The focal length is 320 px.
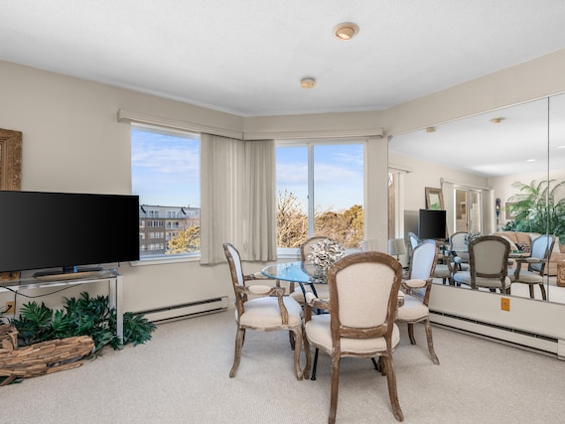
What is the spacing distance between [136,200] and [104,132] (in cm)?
85

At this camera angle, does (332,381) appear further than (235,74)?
No

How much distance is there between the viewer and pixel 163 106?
392 centimetres

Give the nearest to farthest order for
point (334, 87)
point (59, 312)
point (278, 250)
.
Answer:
point (59, 312), point (334, 87), point (278, 250)

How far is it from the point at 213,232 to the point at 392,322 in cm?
273

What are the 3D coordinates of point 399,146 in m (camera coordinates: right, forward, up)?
(1.51, 4.10, 0.84)

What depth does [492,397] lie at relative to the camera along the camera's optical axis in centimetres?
217

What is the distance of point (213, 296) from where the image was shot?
166 inches

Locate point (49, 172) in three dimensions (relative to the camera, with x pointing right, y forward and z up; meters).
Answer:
(-2.31, 3.24, 0.39)

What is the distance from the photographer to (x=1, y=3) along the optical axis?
2250 mm

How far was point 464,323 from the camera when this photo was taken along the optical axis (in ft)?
11.1

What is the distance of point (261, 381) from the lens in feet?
8.02

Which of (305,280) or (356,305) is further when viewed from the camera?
(305,280)

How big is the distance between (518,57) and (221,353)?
382 centimetres

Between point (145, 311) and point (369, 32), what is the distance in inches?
142

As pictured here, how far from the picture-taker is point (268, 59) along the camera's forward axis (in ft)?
9.80

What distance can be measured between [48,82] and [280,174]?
2.81 meters

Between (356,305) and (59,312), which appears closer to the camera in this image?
(356,305)

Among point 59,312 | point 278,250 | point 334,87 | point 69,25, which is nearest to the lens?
point 69,25

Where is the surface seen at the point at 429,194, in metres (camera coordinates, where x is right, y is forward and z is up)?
(1.75, 3.78, 0.21)

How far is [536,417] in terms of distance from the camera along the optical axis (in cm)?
195

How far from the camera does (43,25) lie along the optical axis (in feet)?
8.20

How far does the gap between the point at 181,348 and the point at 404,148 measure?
3426 millimetres
